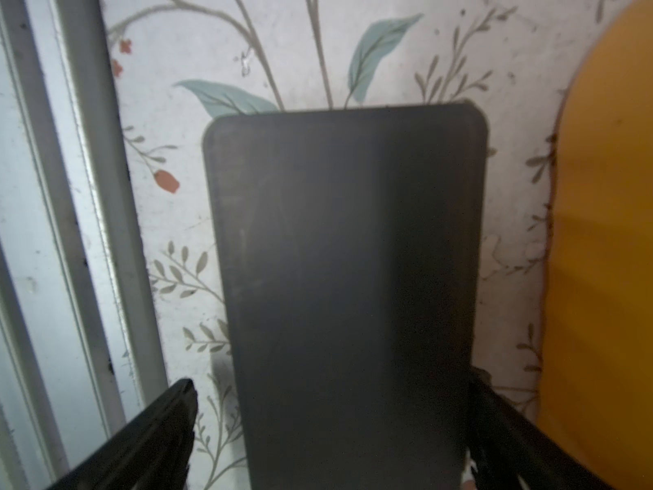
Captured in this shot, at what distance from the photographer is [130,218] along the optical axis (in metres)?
0.101

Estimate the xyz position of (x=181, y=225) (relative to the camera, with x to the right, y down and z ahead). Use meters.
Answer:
(-0.051, -0.007, 0.097)

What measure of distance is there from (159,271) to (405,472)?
0.105m

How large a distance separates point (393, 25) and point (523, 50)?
0.134ft

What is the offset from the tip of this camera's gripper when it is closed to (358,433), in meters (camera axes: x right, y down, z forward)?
(0.008, 0.004, -0.012)

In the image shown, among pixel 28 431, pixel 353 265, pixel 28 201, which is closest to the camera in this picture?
pixel 353 265

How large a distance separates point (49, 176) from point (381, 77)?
0.117m

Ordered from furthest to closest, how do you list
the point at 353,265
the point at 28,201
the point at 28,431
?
the point at 28,431, the point at 28,201, the point at 353,265

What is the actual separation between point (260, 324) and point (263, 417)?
2.9 cm

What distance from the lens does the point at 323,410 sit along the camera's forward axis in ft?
0.271

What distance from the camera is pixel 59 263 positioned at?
101mm

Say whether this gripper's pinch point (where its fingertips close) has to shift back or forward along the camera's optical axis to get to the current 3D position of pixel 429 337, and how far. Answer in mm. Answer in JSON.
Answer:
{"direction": "back", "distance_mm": 19}

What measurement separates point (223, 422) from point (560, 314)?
0.432 ft

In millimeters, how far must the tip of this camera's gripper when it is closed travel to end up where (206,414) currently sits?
58

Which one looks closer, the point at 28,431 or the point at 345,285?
the point at 345,285

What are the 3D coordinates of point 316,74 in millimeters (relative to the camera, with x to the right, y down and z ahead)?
(-3, -50, 85)

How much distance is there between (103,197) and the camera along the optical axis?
96mm

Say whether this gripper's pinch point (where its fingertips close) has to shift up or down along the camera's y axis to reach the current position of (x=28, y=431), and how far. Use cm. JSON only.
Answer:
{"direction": "down", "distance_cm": 2.5}

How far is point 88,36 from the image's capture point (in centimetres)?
8.6

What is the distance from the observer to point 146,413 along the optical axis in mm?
79

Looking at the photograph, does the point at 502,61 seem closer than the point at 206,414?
Yes

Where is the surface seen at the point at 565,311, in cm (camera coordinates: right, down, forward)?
(7.6, 2.0, 8.6)

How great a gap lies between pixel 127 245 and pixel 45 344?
0.171 ft

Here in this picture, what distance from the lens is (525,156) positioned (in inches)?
3.52

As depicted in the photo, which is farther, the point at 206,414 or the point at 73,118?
the point at 206,414

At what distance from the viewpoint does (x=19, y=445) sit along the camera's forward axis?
4.74 inches

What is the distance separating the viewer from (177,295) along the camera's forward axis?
10.3 centimetres
